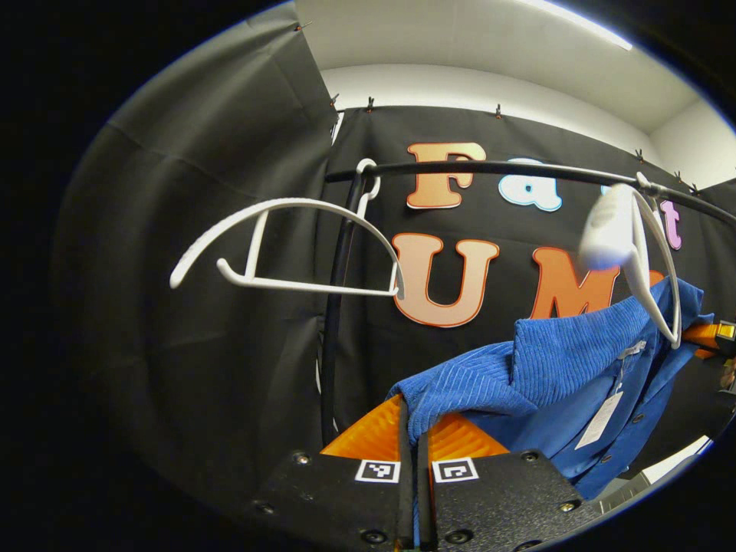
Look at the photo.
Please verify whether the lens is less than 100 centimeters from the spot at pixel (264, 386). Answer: yes
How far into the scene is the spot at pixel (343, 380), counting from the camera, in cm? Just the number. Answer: 82.9
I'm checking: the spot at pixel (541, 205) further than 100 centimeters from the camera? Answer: no
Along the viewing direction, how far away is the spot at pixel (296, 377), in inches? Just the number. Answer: 29.1
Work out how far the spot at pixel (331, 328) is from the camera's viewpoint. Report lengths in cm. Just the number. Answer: 29.2
